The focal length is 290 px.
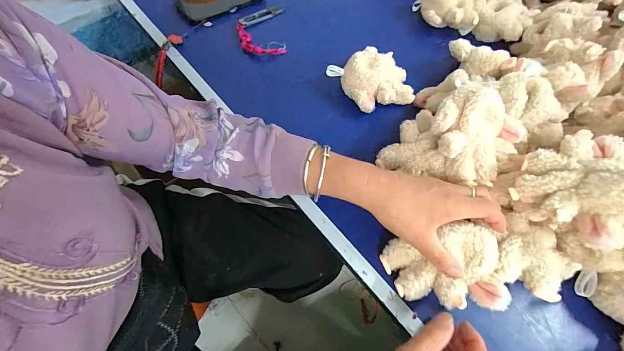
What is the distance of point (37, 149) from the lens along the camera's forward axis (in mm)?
200

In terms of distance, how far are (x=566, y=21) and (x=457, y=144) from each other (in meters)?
0.358

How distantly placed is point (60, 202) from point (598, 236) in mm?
472

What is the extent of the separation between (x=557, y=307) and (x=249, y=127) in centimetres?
41.6

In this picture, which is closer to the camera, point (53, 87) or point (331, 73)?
point (53, 87)

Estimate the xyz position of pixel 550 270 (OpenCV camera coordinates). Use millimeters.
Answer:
(253, 101, 304)

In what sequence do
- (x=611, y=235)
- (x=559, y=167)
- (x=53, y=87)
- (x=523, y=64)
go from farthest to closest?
1. (x=523, y=64)
2. (x=559, y=167)
3. (x=611, y=235)
4. (x=53, y=87)

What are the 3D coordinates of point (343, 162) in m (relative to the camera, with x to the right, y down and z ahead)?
(0.036, -0.015, 0.330)

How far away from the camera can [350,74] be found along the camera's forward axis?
1.441ft

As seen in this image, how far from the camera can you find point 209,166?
0.345 m

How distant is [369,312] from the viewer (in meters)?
0.796

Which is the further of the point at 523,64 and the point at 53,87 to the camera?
the point at 523,64

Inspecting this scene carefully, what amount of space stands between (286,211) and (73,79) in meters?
0.301

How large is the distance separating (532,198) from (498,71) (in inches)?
8.69

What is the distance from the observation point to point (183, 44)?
1.656 feet

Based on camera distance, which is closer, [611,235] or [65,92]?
[65,92]

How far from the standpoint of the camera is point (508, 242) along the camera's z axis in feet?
1.053

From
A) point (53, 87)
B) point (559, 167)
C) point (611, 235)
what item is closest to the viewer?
point (53, 87)

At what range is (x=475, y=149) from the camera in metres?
0.354

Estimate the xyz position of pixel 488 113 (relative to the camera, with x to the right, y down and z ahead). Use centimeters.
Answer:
(22.0, -7.8, 35.7)

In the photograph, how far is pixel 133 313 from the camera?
337 mm

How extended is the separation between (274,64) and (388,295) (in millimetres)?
414

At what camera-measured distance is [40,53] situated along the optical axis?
19.3cm
